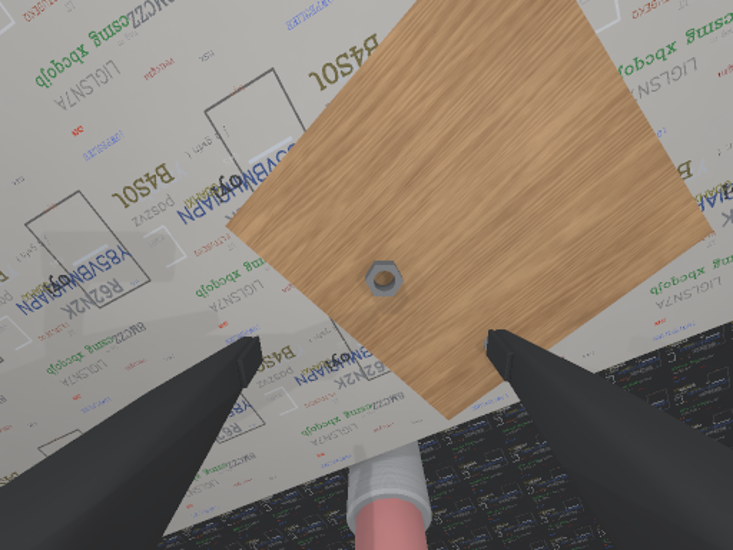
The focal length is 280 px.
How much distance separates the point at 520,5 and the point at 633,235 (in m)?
0.182

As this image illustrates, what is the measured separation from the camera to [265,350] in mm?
253

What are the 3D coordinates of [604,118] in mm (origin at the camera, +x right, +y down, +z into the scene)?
(163, -107, 195)

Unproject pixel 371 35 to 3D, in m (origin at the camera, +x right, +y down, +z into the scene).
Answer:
(0.003, -0.151, 0.180)

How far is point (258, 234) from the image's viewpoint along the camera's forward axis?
22.0 centimetres

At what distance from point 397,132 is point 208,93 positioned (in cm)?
12.9

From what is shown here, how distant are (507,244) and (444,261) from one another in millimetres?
50

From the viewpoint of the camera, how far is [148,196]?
0.211 metres

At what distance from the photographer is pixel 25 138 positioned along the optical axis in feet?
0.649

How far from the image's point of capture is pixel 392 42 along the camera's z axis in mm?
181

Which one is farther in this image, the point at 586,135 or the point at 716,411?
the point at 716,411

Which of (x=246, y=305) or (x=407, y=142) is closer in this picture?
(x=407, y=142)

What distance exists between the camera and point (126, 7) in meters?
0.175

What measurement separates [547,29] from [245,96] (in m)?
0.198

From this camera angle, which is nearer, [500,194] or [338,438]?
[500,194]

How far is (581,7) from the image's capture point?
0.176m

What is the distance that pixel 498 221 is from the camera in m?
0.217
